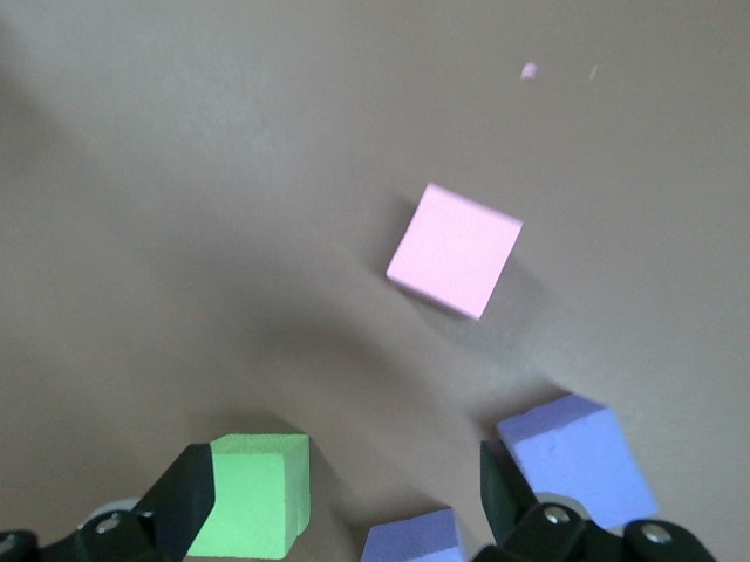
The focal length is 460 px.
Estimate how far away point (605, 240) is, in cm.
31.5
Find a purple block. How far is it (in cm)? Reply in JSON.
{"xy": [428, 537], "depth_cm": 26.9}
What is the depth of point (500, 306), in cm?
31.7
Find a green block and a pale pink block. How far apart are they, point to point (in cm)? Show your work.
Green block: pixel (259, 515), depth ≈ 26.1 cm
Pale pink block: pixel (457, 245), depth ≈ 26.2 cm
Difference in the image plane ≈ 19.4 cm
Depth difference = 26.2 − 26.1 = 0.1 cm
Straight-line distance = √(difference in the image plane² + depth difference²) = √(19.4² + 0.1²) = 19.4 cm
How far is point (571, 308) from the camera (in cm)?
31.2
